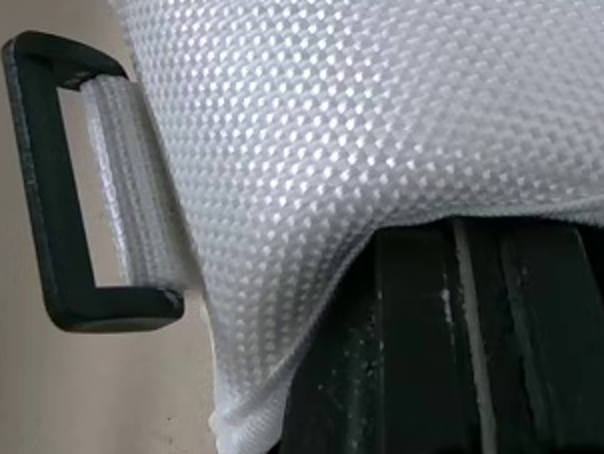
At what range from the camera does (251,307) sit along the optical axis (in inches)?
2.84

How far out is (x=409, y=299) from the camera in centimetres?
6.6

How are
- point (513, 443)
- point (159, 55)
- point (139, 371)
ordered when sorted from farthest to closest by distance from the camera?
1. point (139, 371)
2. point (159, 55)
3. point (513, 443)

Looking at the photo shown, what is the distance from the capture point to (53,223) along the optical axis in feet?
0.302

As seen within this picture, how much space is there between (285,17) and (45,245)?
38 millimetres

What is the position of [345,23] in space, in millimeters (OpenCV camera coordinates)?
(4, -19, 71)

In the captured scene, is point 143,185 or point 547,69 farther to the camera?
point 143,185

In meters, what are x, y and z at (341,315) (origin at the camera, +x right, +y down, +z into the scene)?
(0.004, 0.008, 0.071)

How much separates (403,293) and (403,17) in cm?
2.5

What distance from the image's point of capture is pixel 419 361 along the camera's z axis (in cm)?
6.1

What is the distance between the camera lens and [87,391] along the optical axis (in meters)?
0.136

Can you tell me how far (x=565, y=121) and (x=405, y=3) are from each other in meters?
0.018

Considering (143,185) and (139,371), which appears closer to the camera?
(143,185)

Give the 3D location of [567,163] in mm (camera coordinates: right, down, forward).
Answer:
(22, -5, 64)

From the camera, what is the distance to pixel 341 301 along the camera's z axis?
0.071 m

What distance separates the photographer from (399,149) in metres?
0.065

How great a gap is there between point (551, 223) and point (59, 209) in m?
0.055

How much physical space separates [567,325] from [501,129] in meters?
0.017

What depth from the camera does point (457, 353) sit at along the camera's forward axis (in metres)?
0.062

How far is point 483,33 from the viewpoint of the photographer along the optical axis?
0.219 feet

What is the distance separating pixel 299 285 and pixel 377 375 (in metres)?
0.012

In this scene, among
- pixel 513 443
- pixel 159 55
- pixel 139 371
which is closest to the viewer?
pixel 513 443

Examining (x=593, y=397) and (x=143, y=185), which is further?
(x=143, y=185)
